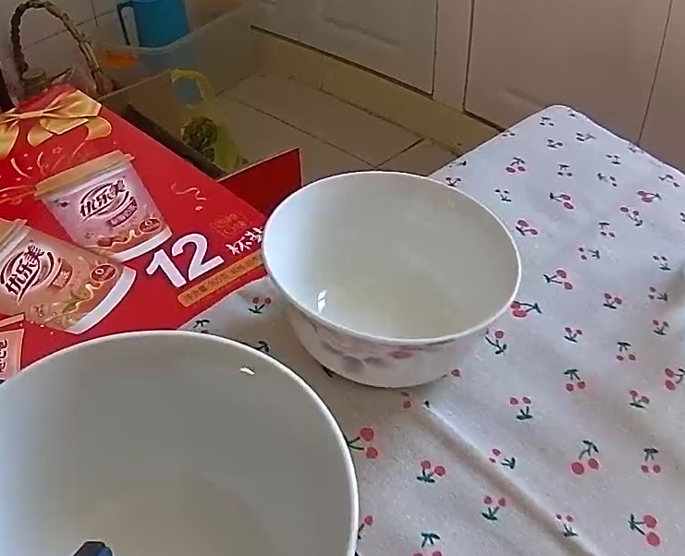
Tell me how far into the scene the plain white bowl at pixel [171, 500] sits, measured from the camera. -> The depth is 158 mm.
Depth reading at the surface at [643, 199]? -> Roughly 425 mm from the viewpoint.
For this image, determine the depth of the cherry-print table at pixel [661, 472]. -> I'd estimate 282 mm.
